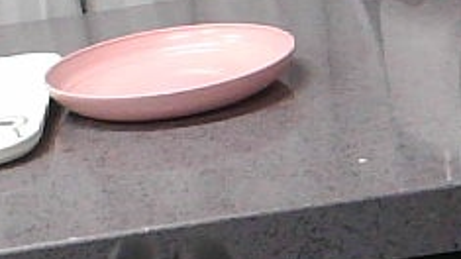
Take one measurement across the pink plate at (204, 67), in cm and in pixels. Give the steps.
Real span ≈ 19.0 cm
Edges: (49, 90), (290, 55)
Apparent span = √((290 - 49)² + (90 - 55)²) = 244 px
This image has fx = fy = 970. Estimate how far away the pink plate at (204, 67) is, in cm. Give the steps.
Distance from the camera = focal length · real span / apparent span = 970 · 19.0 / 244 = 75.5 cm
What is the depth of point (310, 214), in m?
0.521
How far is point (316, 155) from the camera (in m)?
0.587
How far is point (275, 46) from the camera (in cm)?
76.4
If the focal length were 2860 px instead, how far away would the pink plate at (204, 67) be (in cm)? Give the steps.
Distance from the camera = focal length · real span / apparent span = 2860 · 19.0 / 244 = 222.7 cm
